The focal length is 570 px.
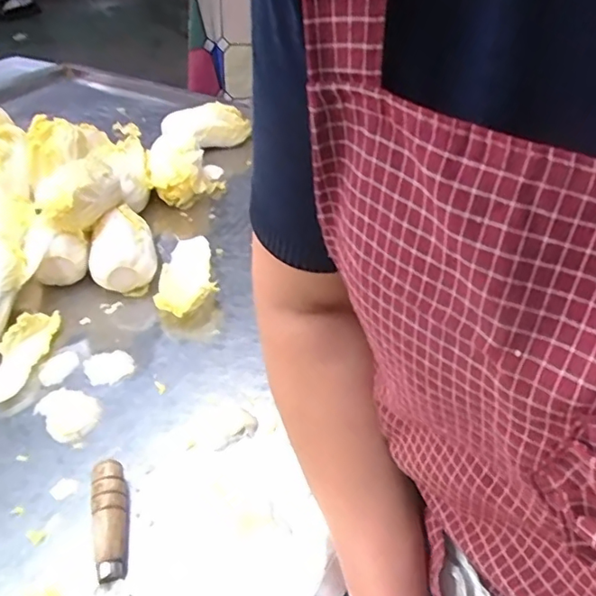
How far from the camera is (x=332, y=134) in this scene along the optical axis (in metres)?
0.211

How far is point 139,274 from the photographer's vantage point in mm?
660

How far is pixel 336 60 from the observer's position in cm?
19.3

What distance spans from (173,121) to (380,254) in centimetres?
76.7

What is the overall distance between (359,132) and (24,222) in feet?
2.052

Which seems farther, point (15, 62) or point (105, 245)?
point (15, 62)

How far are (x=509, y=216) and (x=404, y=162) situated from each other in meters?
0.042

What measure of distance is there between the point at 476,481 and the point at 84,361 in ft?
1.484

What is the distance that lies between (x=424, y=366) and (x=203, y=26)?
144.1 cm

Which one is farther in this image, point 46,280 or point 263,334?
point 46,280

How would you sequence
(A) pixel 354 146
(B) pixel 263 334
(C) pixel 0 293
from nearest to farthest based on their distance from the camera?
1. (A) pixel 354 146
2. (B) pixel 263 334
3. (C) pixel 0 293

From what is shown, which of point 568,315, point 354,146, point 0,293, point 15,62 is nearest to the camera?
point 568,315

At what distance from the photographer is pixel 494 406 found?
20.3 cm

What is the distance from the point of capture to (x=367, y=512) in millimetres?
345

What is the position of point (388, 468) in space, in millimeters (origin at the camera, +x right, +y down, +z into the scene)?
(56, 105, 349)

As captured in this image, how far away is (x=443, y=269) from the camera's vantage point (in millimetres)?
193

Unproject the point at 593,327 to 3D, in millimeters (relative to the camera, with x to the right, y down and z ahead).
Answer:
(89, 9, 168)

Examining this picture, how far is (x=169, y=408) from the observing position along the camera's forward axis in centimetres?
56.2

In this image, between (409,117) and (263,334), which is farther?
(263,334)

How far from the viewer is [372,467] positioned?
34.9 cm

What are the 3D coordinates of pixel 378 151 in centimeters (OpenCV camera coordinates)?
(2.8, -5.1, 19.6)

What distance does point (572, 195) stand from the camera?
6.21 inches

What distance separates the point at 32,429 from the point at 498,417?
0.479m
